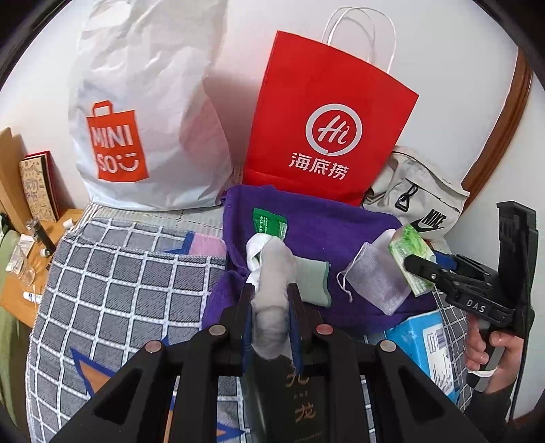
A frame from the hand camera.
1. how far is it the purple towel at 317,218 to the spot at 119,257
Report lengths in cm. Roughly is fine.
Roughly 31 centimeters.
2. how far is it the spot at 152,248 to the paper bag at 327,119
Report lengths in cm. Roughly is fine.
Roughly 29 centimeters.
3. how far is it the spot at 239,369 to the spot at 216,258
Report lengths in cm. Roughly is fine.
Roughly 21 centimeters.
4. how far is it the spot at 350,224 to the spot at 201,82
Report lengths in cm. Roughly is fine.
Roughly 33 centimeters.
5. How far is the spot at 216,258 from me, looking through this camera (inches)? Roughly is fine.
10 inches from the camera.
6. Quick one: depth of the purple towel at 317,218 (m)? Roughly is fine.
Estimated at 0.35 meters.
